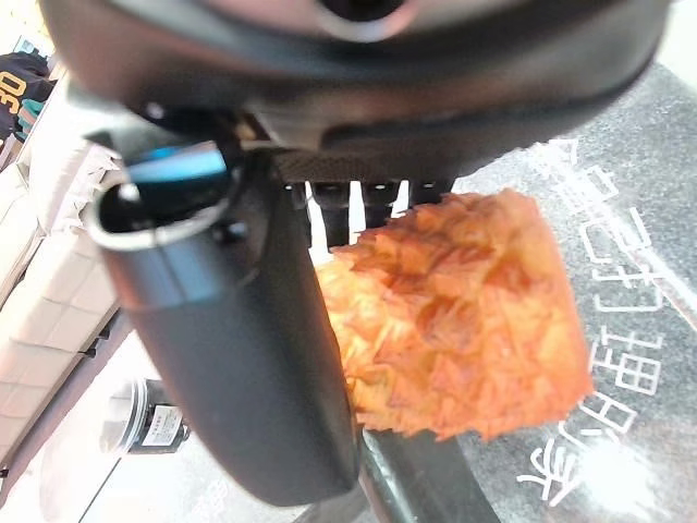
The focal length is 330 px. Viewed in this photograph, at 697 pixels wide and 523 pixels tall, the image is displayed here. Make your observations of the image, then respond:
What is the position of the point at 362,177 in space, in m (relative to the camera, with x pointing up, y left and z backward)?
(0.020, -0.004, -0.068)

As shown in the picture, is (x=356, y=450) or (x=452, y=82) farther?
(x=356, y=450)

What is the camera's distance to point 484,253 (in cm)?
9.4

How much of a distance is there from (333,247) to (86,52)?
3.09 inches

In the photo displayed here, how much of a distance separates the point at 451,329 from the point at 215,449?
0.06 metres

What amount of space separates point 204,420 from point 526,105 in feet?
0.23

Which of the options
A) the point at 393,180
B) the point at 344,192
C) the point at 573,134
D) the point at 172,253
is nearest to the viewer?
the point at 172,253

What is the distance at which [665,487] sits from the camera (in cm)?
9.5

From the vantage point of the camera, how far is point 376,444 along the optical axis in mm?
118

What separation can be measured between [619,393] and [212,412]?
130 mm

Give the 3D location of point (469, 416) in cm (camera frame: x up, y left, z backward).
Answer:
(-4.1, -3.5, -9.1)

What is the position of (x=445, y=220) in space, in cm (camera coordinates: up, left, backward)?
(1.6, -3.2, -10.2)

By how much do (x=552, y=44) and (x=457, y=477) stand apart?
146 millimetres

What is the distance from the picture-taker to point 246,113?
4.7 centimetres

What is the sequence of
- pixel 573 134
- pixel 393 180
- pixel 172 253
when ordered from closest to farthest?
pixel 172 253, pixel 393 180, pixel 573 134

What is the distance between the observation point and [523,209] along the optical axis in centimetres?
9.7

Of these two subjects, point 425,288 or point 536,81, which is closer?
point 536,81

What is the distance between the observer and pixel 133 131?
0.05 m

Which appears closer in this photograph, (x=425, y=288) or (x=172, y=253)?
(x=172, y=253)

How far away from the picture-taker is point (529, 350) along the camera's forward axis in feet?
0.29

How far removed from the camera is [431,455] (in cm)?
13.0

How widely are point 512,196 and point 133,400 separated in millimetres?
290

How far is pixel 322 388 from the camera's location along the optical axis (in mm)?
63
